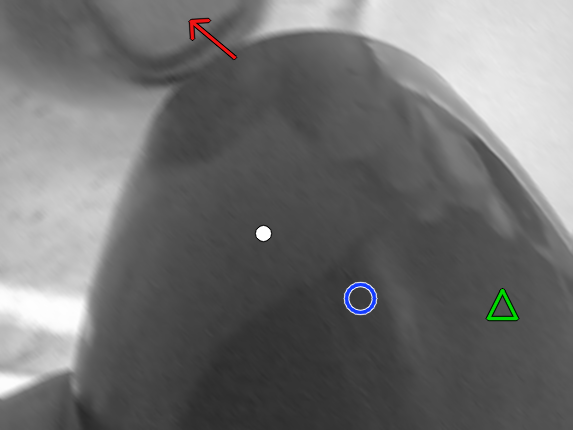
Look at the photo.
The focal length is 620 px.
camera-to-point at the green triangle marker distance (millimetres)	63
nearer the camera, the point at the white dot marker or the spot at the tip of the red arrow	point at the white dot marker
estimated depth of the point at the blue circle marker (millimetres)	62
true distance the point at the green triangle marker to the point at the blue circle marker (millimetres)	15
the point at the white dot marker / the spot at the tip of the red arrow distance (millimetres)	96
